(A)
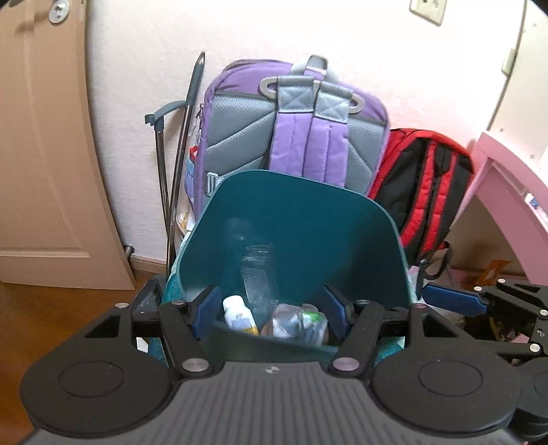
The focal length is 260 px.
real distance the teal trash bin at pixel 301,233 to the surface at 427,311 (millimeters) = 310
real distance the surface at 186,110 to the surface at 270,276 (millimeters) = 378
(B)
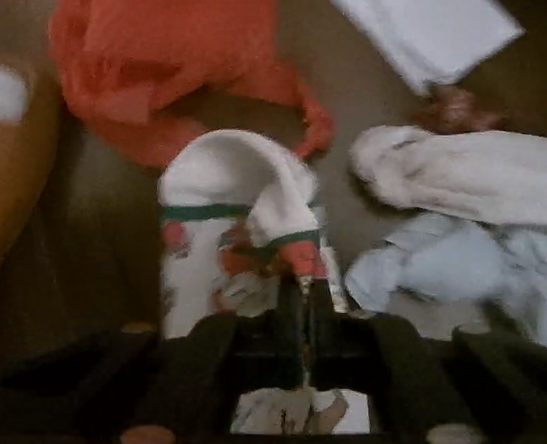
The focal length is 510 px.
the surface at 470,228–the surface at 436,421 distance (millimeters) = 212
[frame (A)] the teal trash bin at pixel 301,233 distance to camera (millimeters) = 391
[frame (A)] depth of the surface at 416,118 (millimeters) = 483
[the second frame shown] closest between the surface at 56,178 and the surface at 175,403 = surface at 175,403
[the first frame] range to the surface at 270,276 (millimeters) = 434
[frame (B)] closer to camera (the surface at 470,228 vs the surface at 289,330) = surface at 289,330
